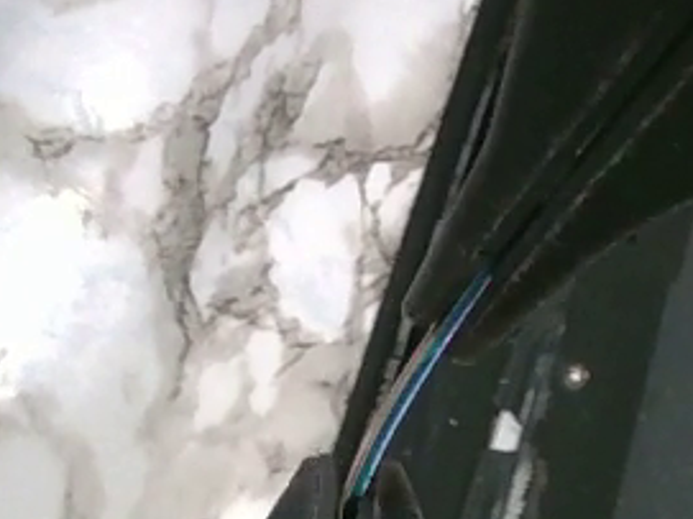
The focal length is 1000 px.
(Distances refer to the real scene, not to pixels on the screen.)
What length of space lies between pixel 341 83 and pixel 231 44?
0.044 m

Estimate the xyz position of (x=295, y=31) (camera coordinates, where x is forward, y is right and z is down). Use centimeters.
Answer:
(34.6, -1.7, -7.6)

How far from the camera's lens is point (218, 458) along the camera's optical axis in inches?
12.12

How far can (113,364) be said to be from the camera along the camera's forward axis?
292mm

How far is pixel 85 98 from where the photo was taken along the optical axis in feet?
0.976

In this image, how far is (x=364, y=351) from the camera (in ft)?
1.139

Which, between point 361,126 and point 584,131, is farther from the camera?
point 361,126

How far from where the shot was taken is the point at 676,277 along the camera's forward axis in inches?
18.02

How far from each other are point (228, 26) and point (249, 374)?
11.1 cm

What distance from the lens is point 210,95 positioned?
0.324 metres

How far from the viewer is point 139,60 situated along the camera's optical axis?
0.310m

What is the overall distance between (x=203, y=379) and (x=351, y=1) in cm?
14.6

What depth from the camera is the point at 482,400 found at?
1.235 ft

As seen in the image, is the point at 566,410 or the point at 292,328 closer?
the point at 292,328

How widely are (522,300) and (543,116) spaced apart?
0.097ft

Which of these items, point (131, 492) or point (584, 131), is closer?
point (584, 131)

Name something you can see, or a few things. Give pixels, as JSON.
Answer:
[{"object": "fork", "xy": [418, 369]}]

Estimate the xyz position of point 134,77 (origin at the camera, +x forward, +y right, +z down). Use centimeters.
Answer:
(30.8, -6.3, -5.3)
